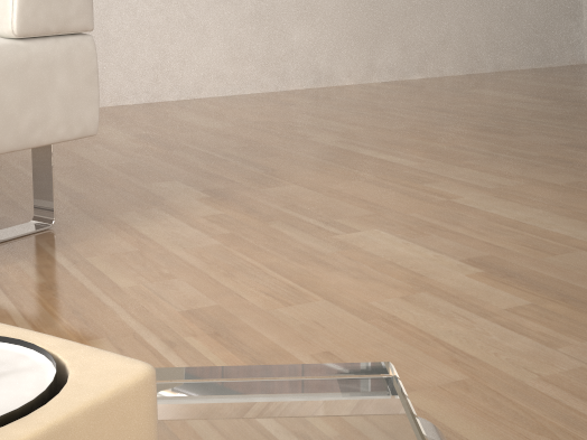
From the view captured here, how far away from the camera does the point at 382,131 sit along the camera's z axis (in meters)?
2.91

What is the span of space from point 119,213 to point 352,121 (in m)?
1.28

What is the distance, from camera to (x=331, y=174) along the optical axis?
7.65 ft

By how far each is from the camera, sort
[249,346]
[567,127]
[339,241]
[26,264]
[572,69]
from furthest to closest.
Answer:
[572,69] > [567,127] > [339,241] > [26,264] > [249,346]

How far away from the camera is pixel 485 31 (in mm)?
4377

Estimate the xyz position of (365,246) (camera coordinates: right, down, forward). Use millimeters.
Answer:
(121, 41, 1739)

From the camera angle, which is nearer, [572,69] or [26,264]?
[26,264]

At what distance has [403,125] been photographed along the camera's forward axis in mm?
3002

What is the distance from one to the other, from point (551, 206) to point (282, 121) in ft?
4.20

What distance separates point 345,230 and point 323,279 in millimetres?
293

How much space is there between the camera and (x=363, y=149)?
263cm

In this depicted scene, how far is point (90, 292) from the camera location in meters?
1.51

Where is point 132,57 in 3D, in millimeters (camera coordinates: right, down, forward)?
(-593, -588, 3590)

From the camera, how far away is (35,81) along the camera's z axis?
1.61 meters

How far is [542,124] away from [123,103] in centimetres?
150

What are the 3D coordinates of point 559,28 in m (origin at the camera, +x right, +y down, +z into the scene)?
(1.22, -0.88, 4.58)

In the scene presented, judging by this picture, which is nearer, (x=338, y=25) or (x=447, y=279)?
(x=447, y=279)

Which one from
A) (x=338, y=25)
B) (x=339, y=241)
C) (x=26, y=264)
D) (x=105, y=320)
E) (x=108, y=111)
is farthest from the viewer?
(x=338, y=25)

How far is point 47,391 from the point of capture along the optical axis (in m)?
0.20

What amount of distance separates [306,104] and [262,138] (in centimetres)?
71

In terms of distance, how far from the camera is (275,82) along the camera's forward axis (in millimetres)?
3906

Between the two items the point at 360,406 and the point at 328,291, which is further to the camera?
the point at 328,291

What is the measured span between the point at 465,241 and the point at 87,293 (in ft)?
2.16
